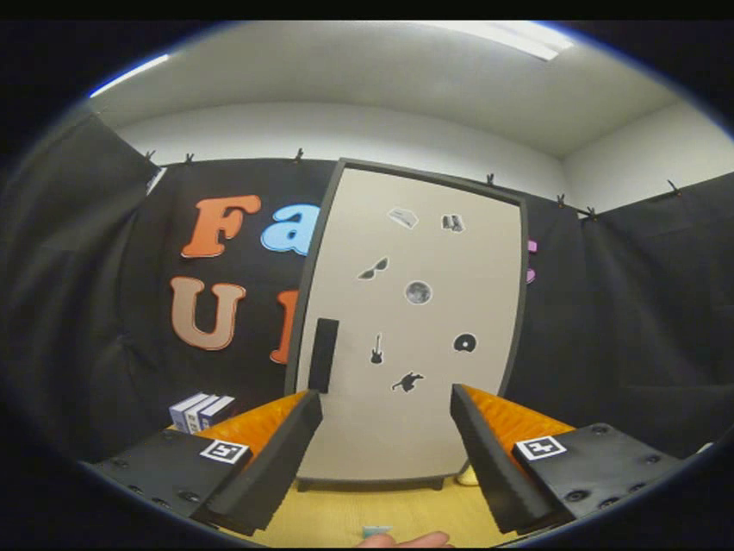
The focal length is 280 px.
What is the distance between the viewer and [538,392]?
3.041ft

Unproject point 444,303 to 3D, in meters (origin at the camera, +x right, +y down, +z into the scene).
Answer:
(0.134, 0.056, 0.477)

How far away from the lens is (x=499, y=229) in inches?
20.50

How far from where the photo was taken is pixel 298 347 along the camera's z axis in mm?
432

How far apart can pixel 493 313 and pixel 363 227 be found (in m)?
0.297

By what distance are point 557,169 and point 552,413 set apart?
2.109 m

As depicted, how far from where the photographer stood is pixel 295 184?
3.323ft

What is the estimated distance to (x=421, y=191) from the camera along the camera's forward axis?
1.687 ft

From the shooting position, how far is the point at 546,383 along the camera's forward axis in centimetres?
93.5

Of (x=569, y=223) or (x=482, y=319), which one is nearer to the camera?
(x=482, y=319)

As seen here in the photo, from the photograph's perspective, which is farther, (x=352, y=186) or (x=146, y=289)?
(x=146, y=289)

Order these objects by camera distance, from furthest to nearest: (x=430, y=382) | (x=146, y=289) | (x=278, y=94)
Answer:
(x=278, y=94) > (x=146, y=289) > (x=430, y=382)

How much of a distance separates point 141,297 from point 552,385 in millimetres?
1733

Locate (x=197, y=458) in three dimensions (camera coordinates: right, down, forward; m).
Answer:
(-0.059, 0.068, 0.062)

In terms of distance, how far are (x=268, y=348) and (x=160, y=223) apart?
72.6 cm

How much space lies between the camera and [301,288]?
45.3cm

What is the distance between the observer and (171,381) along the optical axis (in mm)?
829

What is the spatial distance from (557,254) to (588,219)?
34.5cm

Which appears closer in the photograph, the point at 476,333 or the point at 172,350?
the point at 476,333

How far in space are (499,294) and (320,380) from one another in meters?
0.369

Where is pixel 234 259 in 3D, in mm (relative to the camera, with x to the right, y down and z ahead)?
(-466, -69, 921)

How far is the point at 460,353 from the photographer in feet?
1.520

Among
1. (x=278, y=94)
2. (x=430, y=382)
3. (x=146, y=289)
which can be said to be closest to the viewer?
(x=430, y=382)
